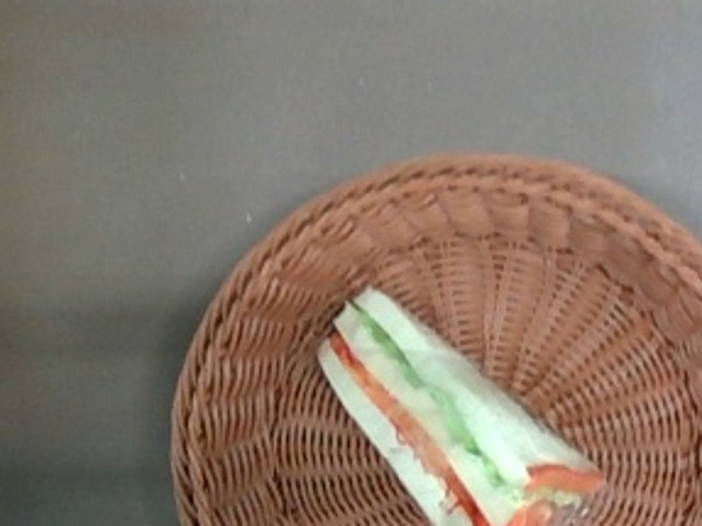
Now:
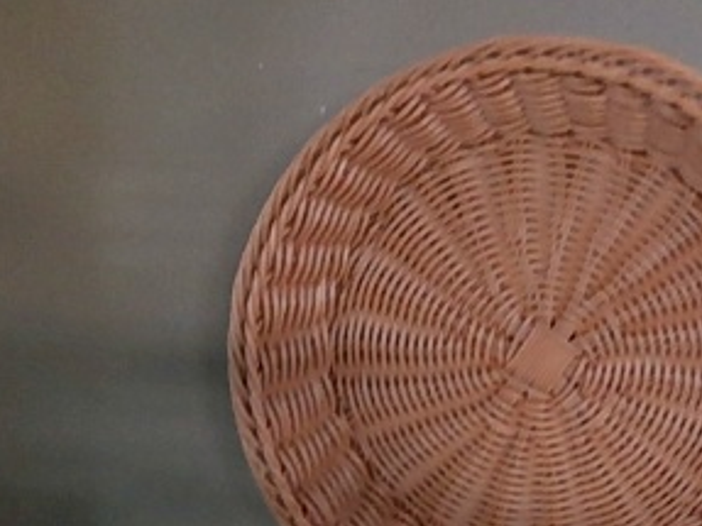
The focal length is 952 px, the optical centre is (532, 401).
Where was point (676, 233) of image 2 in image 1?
[604, 326]
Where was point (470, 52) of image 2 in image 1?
[395, 172]
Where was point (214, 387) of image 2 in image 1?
[158, 494]
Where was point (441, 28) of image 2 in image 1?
[362, 134]
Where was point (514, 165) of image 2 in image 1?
[444, 268]
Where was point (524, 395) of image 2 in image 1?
hidden
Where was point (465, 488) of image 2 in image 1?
out of view
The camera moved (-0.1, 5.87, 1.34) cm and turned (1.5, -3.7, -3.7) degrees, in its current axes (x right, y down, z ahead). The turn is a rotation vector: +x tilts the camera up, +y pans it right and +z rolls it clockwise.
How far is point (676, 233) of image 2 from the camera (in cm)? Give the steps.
Match in image 1: (604, 326)
Lens distortion: small
With the camera's turn undone = (604, 326) rotated by (-1.5, 3.7, 3.7) degrees = (670, 357)
Shift in y = 357 - 233 = 124 px
Pixels from centre = 357 - 401 = -44 px
Depth = (focal length * move down - pixels from centre * move ahead) / shift = (952 * 5.87 - (-44) * 1.34) / 124 = (5588.24 - (-58.96)) / 124 = 5647.2 / 124 = 45.5 cm
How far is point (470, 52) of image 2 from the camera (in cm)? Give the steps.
Match in image 1: (395, 172)
Lens distortion: small
With the camera's turn undone = (395, 172) rotated by (-1.5, 3.7, 3.7) degrees = (472, 193)
Shift in y = 193 - 52 = 141 px
Pixels from centre = 193 - 401 = -208 px
Depth = (focal length * move down - pixels from centre * move ahead) / shift = (952 * 5.87 - (-208) * 1.34) / 141 = (5588.24 - (-278.72)) / 141 = 5866.96 / 141 = 41.6 cm
